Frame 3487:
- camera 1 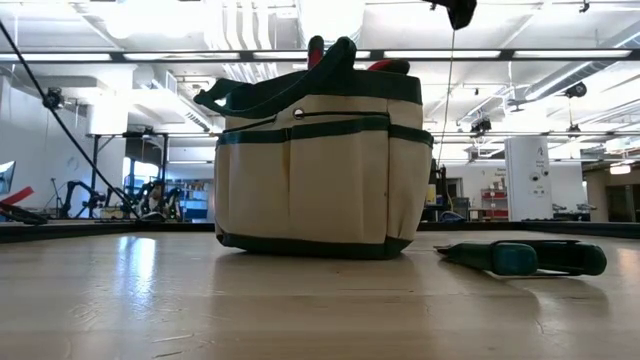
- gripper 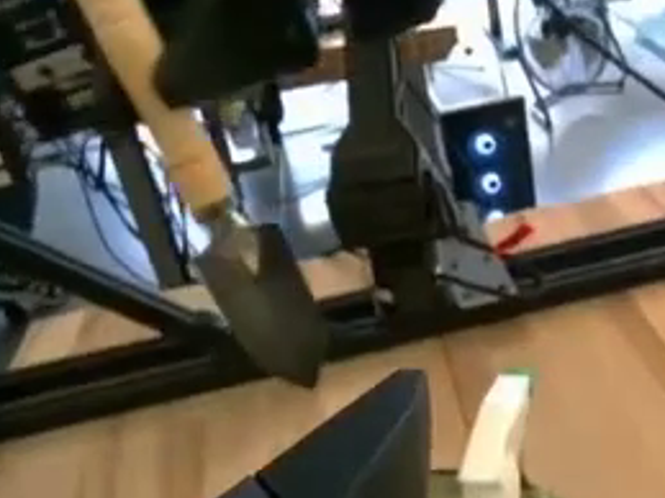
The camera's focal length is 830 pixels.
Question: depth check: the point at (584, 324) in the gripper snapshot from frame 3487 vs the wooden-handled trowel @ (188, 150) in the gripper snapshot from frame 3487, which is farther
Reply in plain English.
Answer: Comparing the point at (584, 324) in the gripper snapshot from frame 3487 with the wooden-handled trowel @ (188, 150) in the gripper snapshot from frame 3487, the object at greater depth is the point at (584, 324) in the gripper snapshot from frame 3487.

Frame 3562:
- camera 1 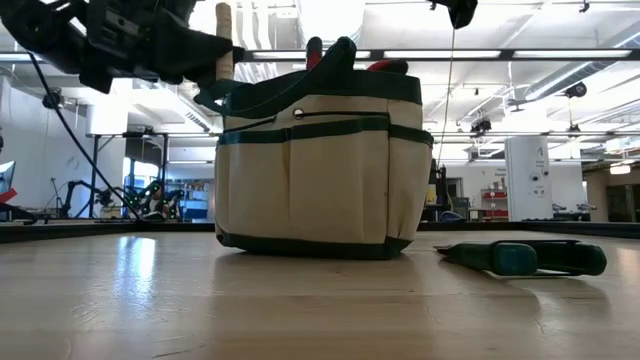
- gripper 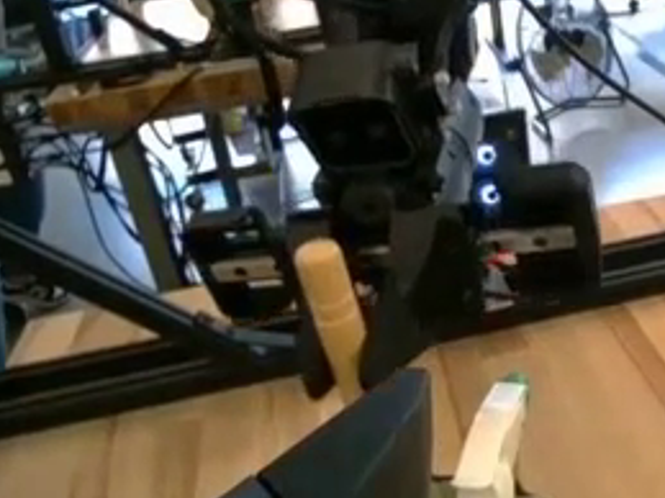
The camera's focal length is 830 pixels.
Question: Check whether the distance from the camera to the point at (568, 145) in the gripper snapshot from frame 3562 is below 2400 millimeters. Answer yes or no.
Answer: No

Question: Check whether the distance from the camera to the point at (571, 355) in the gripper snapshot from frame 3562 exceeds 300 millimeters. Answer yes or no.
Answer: Yes

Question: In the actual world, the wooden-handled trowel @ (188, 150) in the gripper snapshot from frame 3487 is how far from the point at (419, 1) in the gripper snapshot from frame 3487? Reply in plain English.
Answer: Straight-line distance, the wooden-handled trowel @ (188, 150) in the gripper snapshot from frame 3487 to the point at (419, 1) in the gripper snapshot from frame 3487: 107 millimeters.

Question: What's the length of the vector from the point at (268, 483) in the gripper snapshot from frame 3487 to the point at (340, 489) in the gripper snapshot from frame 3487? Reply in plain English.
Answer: distance from the point at (268, 483) in the gripper snapshot from frame 3487 to the point at (340, 489) in the gripper snapshot from frame 3487 is roughly 6 millimeters

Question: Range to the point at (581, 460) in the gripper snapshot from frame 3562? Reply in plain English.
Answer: The point at (581, 460) in the gripper snapshot from frame 3562 sits 534 millimeters from the camera.

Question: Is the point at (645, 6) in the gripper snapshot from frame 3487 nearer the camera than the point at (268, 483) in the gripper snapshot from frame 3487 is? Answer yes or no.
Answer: No

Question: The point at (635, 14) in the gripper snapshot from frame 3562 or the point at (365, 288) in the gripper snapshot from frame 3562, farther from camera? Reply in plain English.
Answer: Of the point at (635, 14) in the gripper snapshot from frame 3562 and the point at (365, 288) in the gripper snapshot from frame 3562, the one farther from the camera is the point at (635, 14) in the gripper snapshot from frame 3562.

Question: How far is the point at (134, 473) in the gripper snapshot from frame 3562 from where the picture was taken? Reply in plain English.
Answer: The camera's distance to the point at (134, 473) in the gripper snapshot from frame 3562 comes out to 634 millimeters.

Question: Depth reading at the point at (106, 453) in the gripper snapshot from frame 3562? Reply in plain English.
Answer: The depth of the point at (106, 453) in the gripper snapshot from frame 3562 is 661 millimeters.

